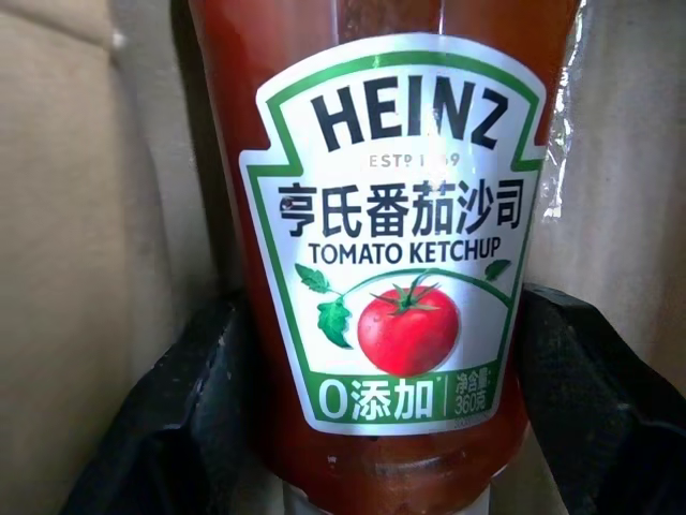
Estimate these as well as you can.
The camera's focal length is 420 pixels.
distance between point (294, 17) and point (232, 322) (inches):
2.0
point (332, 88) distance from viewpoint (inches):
2.4
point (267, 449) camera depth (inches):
3.4
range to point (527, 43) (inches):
2.5
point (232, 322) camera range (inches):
3.0
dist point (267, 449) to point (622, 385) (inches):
2.6
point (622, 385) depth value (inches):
2.4
